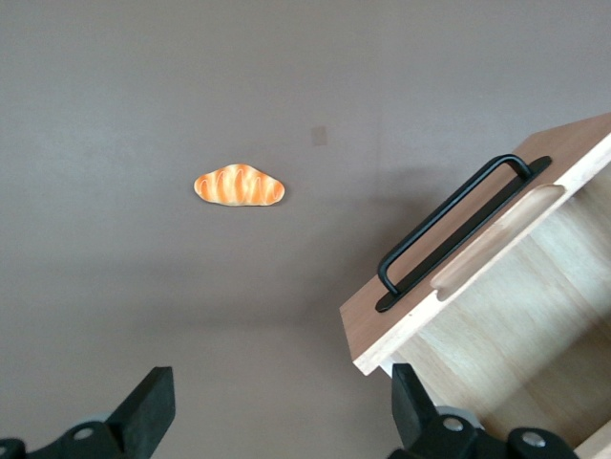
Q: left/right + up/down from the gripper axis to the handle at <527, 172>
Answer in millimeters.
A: right 207 / up 79
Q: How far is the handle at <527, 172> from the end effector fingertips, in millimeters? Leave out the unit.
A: 283
